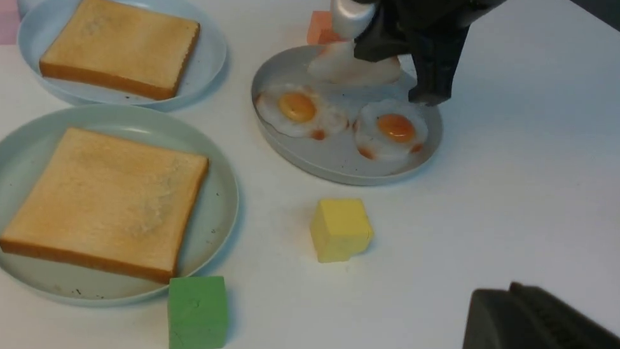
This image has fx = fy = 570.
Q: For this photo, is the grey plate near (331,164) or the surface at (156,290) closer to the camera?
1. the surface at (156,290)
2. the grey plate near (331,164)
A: 1
